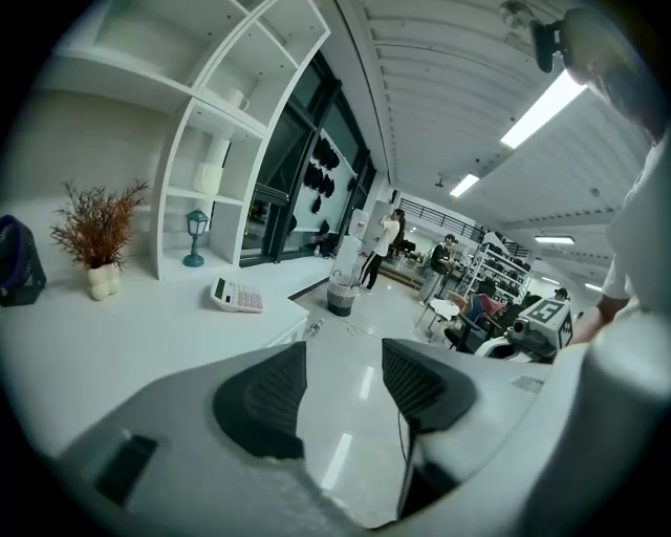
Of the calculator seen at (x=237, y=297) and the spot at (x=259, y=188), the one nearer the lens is the calculator seen at (x=237, y=297).
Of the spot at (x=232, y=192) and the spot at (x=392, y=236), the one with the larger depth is the spot at (x=392, y=236).
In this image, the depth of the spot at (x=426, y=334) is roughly 211 cm.
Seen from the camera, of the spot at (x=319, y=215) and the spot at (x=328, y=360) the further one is the spot at (x=319, y=215).
